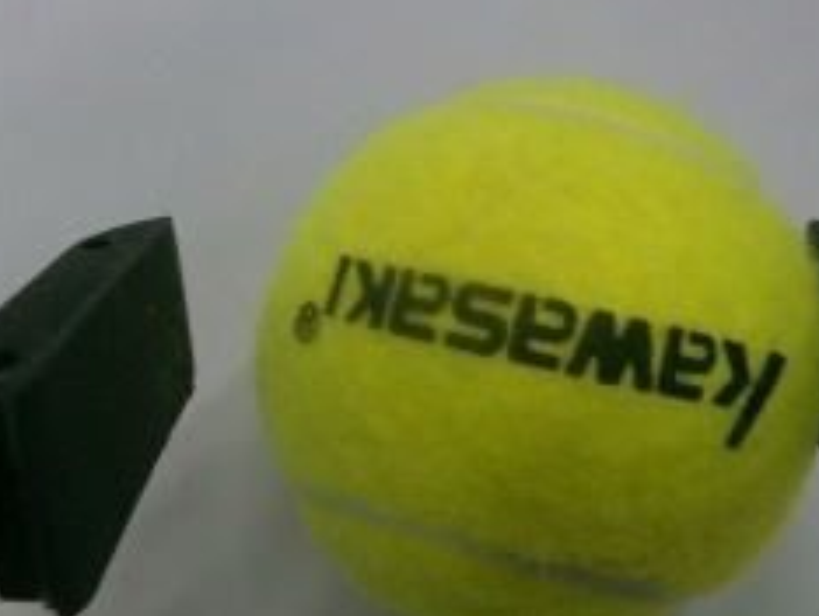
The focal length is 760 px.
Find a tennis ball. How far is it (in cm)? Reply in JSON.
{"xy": [544, 330], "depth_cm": 6.3}
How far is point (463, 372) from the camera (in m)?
0.064
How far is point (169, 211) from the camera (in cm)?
13.2
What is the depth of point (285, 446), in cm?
7.3
